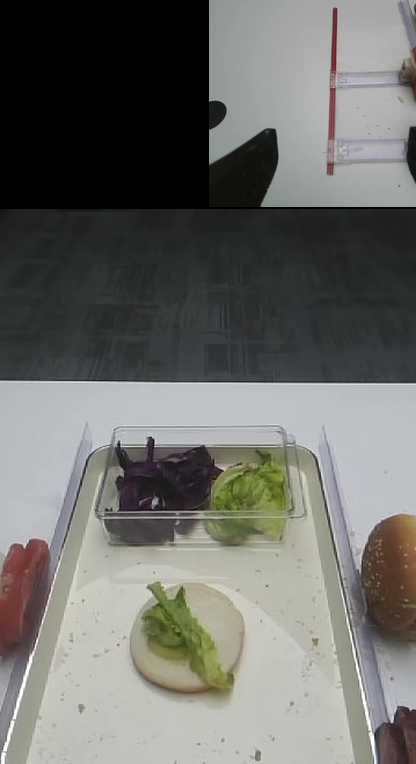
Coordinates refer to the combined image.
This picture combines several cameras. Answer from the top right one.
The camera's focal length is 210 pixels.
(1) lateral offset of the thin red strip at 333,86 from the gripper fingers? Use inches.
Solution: Left by 0.5 in.
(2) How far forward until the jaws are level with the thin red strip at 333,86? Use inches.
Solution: ~10.9 in.
